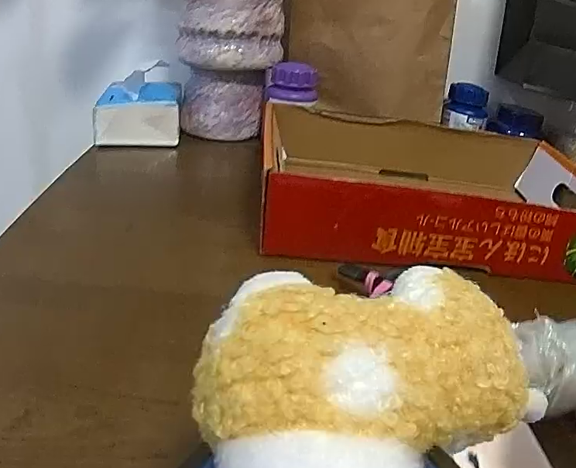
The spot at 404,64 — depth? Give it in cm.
70.4
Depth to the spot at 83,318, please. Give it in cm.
36.6
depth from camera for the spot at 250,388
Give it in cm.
12.8
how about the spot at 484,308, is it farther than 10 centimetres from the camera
Yes.
